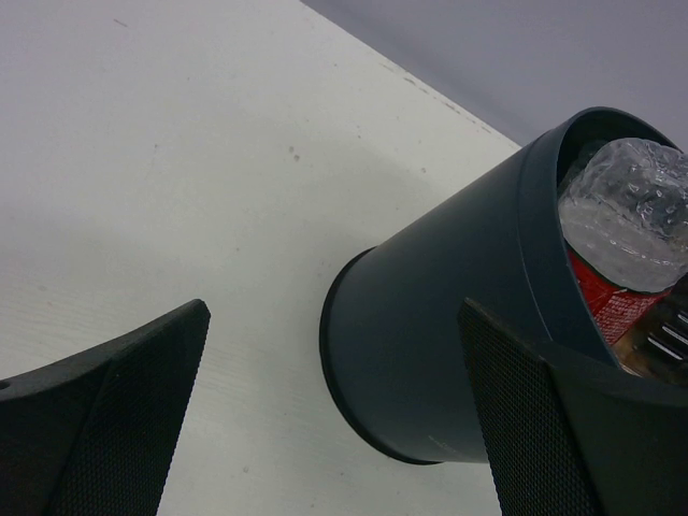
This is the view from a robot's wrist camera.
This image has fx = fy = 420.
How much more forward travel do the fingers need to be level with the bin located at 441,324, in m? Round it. 0.06 m
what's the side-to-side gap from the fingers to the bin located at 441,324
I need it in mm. Right 65 mm
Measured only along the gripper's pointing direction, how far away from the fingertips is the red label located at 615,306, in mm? 36 mm
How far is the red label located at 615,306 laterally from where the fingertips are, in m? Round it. Right 0.14 m
